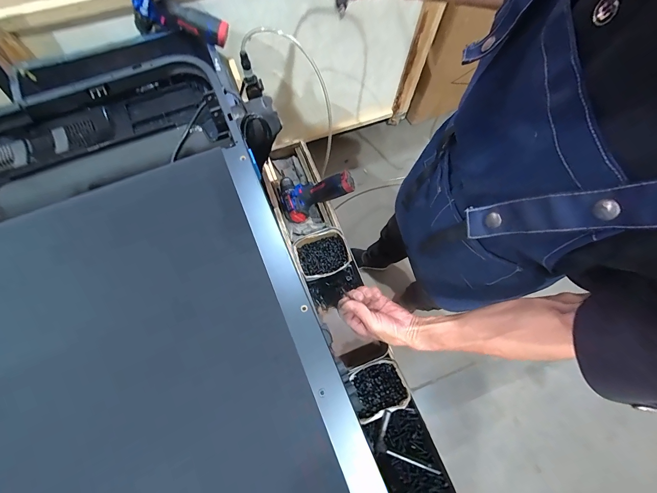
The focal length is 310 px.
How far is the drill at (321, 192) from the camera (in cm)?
81.6
